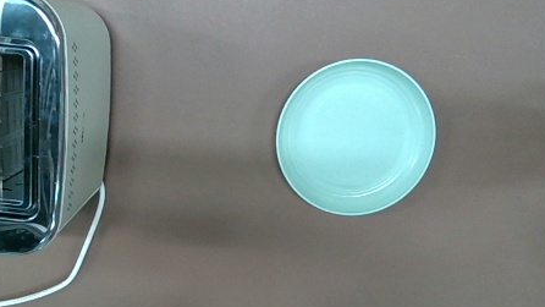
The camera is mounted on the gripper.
Prompt: The silver toaster at (31, 50) or the plate at (357, 122), farther from camera?
Response: The plate.

Prompt: Would the plate at (357, 122) make it through a 90 millimeters-wide passage? Write 1 for yes and 0 for no.
Response: 0

